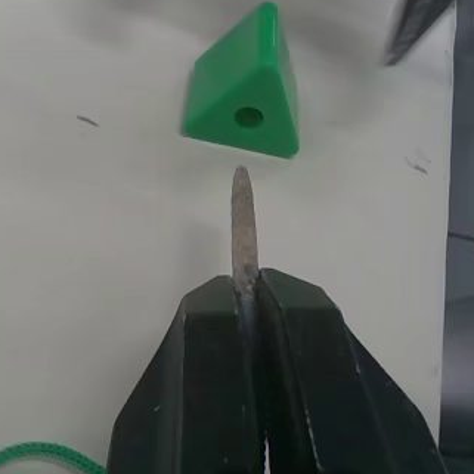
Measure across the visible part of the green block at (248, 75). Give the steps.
Physical size: about 3.9 cm
Edge pixels: (239, 147), (257, 7)
Size in pixels = sqrt((257 - 239)^2 + (147 - 7)^2) = 141 px
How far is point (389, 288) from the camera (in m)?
0.144
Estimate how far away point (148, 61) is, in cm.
17.3
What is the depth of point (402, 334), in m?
0.137
